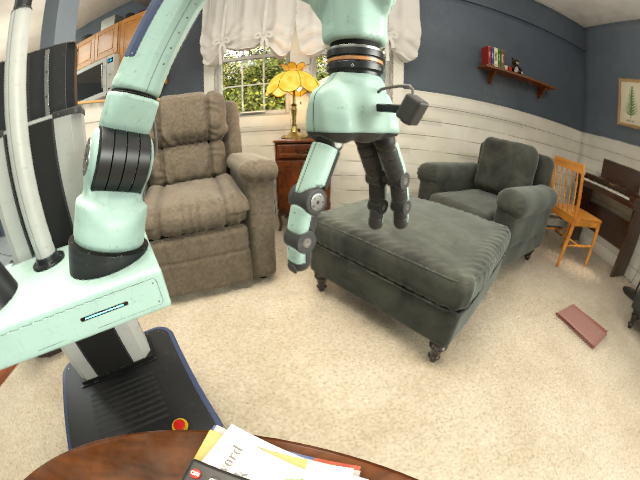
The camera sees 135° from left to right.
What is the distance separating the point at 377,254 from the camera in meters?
1.05

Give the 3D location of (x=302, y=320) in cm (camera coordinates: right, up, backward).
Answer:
(-8.6, -39.8, -130.4)

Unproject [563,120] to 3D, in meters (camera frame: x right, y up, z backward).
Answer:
(2.675, 1.313, -1.929)

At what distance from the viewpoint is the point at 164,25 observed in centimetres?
29.1

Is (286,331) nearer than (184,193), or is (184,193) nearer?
(286,331)

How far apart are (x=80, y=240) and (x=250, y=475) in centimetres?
45.1

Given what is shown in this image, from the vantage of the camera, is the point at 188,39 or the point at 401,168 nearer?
the point at 401,168

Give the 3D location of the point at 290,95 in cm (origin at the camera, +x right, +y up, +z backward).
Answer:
(-25.6, 125.5, -212.9)

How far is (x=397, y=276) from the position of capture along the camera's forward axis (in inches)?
39.61

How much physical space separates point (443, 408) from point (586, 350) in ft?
3.27

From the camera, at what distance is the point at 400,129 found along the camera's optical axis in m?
2.21

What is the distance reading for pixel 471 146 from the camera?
2203 mm

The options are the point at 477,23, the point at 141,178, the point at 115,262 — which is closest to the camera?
the point at 115,262

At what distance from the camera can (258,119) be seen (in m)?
2.23

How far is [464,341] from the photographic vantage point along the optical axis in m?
1.12

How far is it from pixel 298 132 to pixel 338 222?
1.15 meters

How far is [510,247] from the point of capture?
1403 millimetres

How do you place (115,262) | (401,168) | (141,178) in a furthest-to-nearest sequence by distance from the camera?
(141,178) → (115,262) → (401,168)

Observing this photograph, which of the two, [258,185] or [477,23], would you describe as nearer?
[258,185]

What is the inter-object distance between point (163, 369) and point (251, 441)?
548 mm

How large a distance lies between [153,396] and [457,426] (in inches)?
39.83

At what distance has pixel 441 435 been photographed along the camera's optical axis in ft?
2.34

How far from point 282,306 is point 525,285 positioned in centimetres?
162.1
